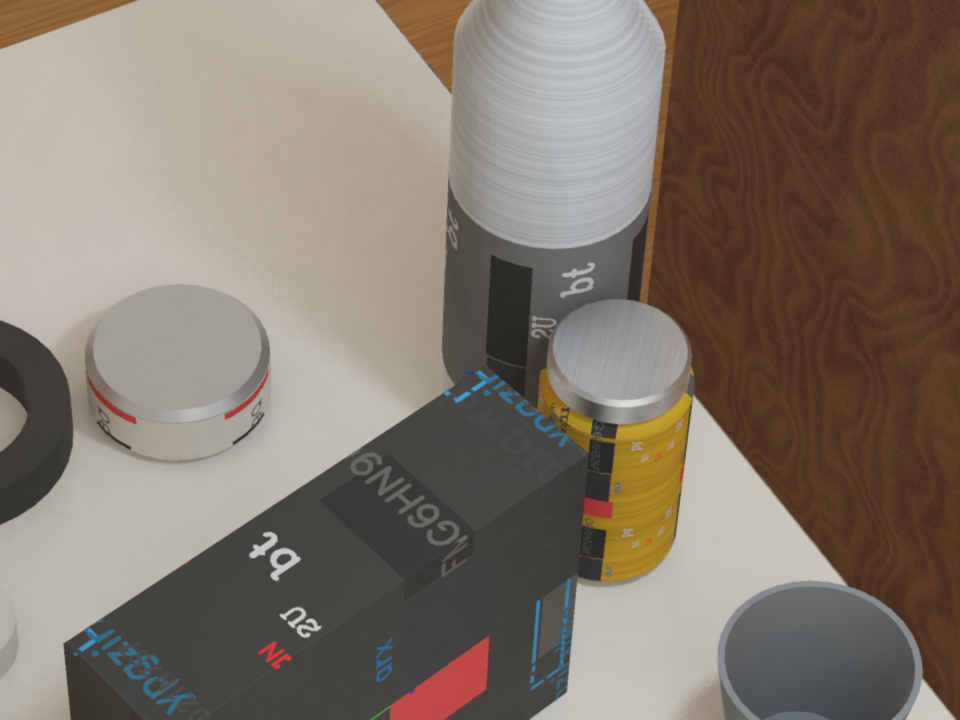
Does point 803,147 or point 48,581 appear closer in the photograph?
point 48,581

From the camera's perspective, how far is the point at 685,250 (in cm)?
212.4

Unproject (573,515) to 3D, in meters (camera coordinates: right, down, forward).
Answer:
(0.038, 0.063, 1.368)

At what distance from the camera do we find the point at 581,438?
1433mm

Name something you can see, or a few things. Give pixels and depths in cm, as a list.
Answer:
- can (178, 372): 153.5 cm

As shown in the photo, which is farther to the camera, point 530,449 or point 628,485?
point 628,485

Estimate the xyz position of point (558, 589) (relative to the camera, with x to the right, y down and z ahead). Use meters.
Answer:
(0.033, 0.095, 1.400)

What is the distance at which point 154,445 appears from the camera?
153.4 cm

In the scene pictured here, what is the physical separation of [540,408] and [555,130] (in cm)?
13.8

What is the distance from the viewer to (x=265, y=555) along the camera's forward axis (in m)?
1.305

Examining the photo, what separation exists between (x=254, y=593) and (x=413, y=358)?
31.8cm

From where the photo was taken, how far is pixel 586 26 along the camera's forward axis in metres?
1.359

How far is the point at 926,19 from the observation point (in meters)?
1.760

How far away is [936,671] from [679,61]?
39.8 cm

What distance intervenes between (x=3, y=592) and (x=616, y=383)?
11.20 inches

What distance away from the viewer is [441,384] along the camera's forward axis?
155.7 centimetres

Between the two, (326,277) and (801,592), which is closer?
(801,592)

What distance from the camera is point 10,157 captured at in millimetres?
1671
